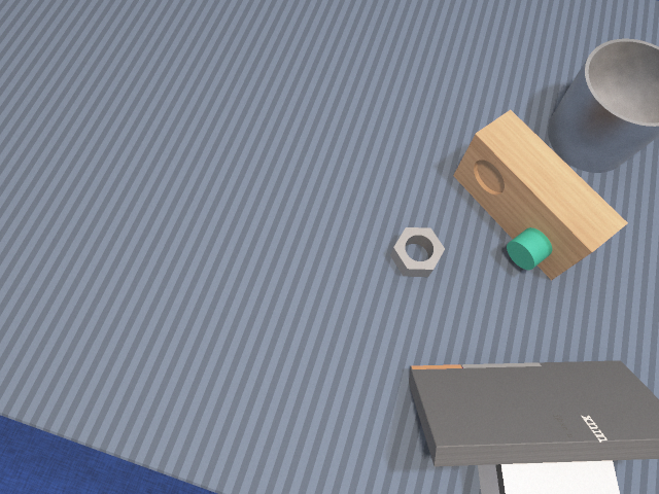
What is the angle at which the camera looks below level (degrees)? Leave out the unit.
68
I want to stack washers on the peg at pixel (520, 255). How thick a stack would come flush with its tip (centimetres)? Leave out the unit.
2.1
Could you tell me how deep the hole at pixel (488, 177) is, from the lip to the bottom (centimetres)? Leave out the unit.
0.4
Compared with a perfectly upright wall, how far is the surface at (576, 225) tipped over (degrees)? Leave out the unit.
89
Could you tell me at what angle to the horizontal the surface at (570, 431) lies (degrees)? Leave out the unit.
46
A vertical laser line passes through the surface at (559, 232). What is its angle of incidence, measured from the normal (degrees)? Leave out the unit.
90
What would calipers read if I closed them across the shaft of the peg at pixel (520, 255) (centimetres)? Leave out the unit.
2.9
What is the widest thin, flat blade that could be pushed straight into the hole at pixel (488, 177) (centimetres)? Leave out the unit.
3.5
